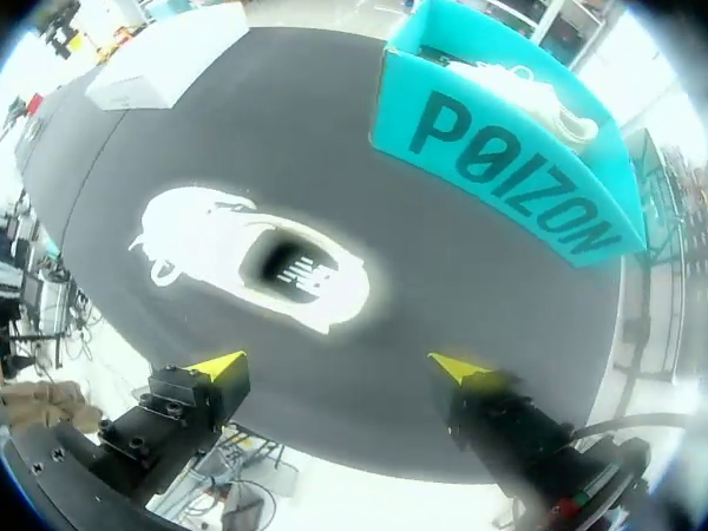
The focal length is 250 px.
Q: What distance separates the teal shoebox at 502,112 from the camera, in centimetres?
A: The camera is 16.2 cm from the teal shoebox at 502,112.
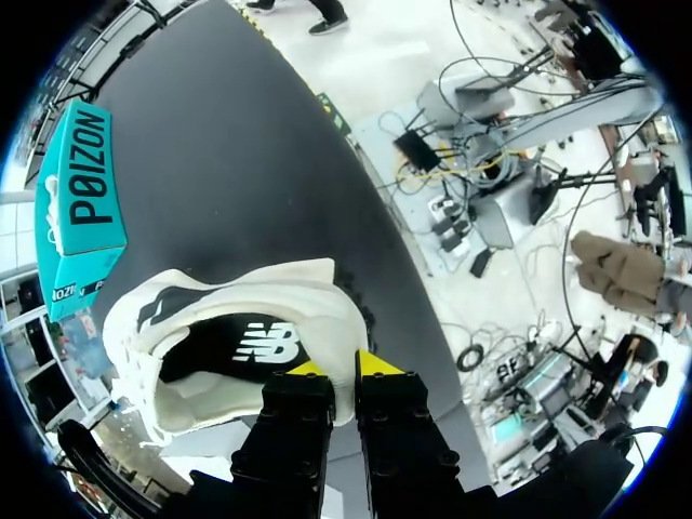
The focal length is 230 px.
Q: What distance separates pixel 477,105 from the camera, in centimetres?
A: The camera is 64.0 cm from pixel 477,105.
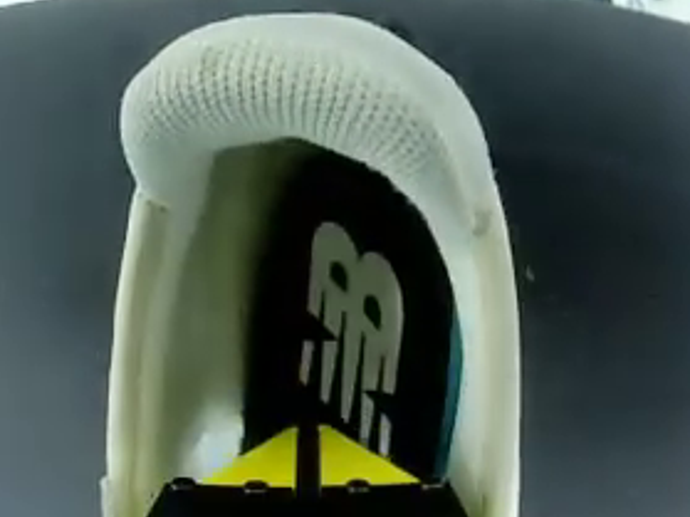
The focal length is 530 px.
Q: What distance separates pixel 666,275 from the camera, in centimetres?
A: The camera is 16.7 cm from pixel 666,275.
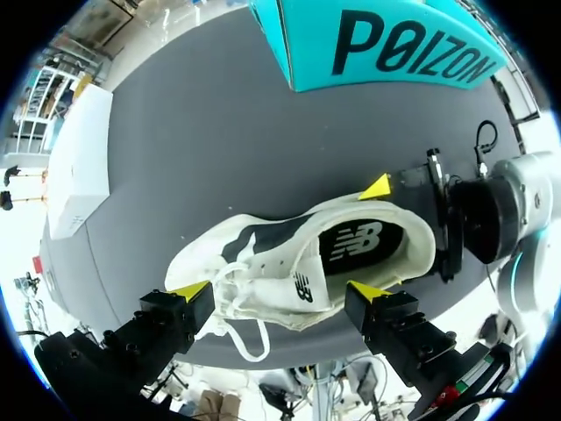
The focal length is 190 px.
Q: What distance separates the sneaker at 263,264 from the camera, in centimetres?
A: The camera is 13.0 cm from the sneaker at 263,264.
